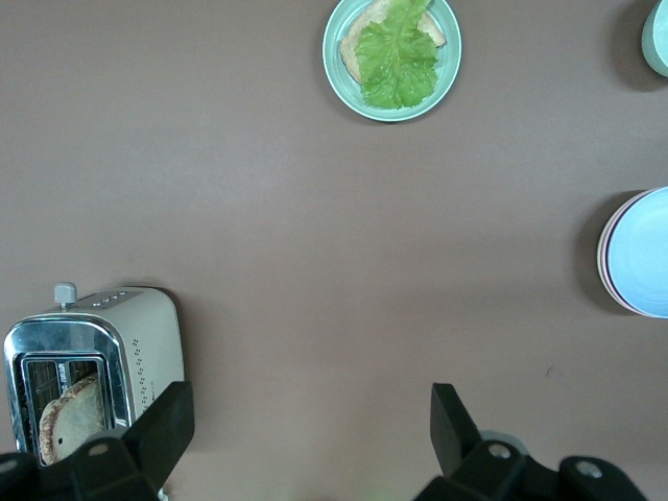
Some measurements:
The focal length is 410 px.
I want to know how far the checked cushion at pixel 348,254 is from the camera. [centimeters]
I can't see the checked cushion here.
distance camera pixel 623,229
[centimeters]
It's 58.8 centimeters away.
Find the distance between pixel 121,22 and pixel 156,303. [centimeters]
roughly 43.1 centimeters
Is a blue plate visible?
Yes
